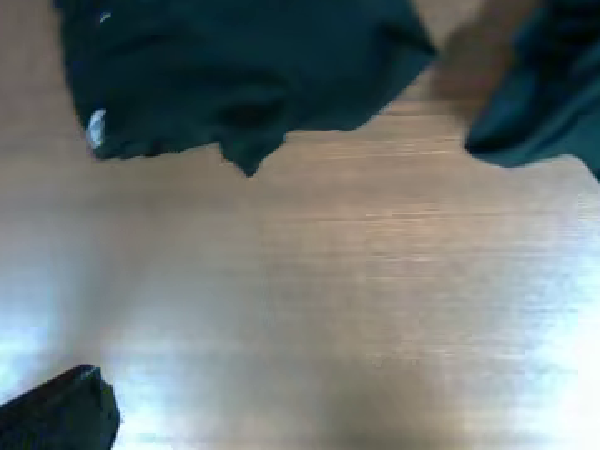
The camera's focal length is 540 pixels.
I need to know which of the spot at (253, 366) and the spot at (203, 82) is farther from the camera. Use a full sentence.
Out of the spot at (253, 366) and the spot at (203, 82), the one further from the camera is the spot at (253, 366).
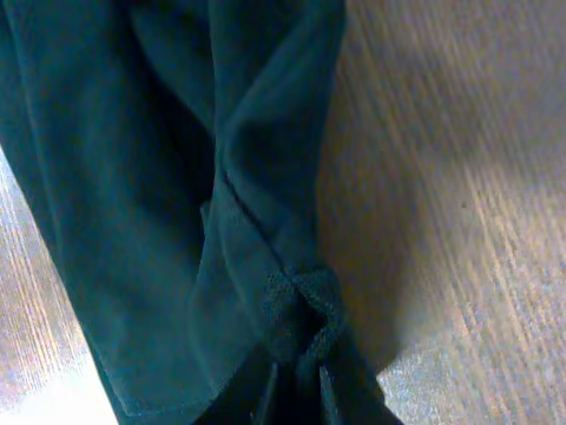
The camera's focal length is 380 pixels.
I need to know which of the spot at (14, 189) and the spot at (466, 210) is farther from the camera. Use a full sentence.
Out of the spot at (14, 189) and the spot at (466, 210), the one further from the camera is the spot at (14, 189).
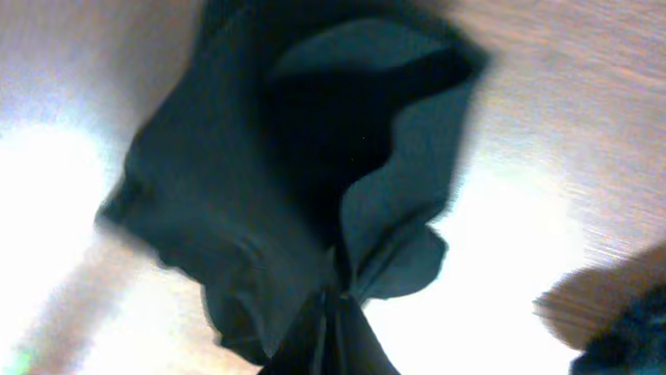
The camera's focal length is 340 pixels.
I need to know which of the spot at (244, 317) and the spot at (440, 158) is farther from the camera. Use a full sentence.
Out of the spot at (244, 317) and the spot at (440, 158), the one further from the camera is the spot at (244, 317).
